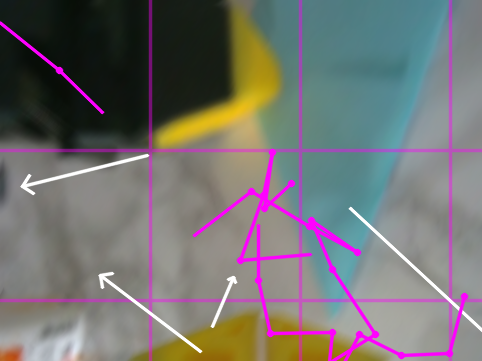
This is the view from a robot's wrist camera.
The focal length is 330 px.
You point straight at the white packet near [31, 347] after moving 0.164 metres left and 0.118 metres down.
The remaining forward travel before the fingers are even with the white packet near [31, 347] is 0.096 metres.
